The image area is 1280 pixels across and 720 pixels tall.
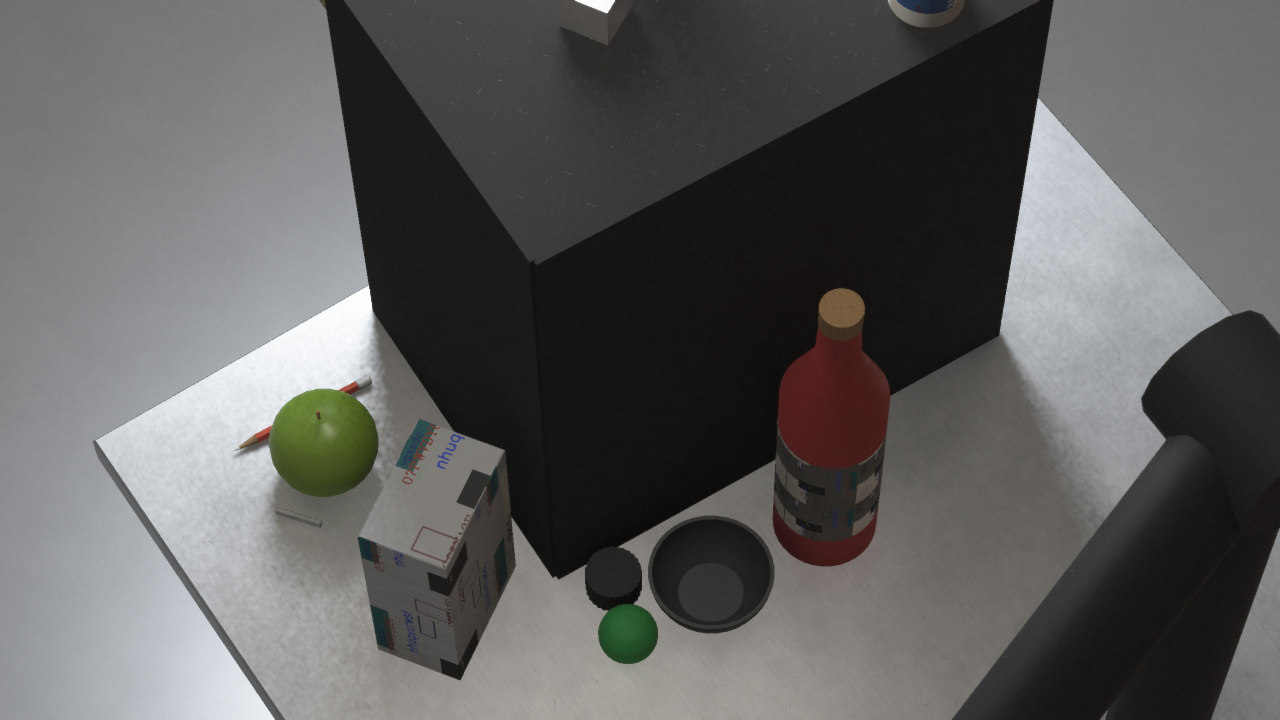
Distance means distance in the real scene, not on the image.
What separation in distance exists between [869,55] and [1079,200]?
503mm

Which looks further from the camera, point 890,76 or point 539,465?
point 539,465

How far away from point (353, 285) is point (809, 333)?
3.592 ft

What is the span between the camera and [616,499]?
2369 mm

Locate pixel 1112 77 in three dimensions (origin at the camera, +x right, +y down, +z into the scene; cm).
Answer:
(49.1, -29.3, 346.7)

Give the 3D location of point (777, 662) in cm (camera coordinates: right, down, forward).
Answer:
(9.8, 21.6, 238.5)

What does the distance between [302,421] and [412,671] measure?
197 millimetres

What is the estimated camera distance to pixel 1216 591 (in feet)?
6.094

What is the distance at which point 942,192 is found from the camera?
2278mm

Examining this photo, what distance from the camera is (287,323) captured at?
3.327m

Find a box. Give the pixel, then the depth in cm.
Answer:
(438, 548), 223.5 cm

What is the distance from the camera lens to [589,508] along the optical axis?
2356mm

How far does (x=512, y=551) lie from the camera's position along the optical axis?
239.8cm

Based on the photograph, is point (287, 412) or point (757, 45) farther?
point (287, 412)

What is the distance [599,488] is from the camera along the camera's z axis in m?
2.339

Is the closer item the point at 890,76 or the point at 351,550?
the point at 890,76

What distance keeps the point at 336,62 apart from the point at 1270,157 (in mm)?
1443

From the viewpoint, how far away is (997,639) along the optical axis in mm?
2393
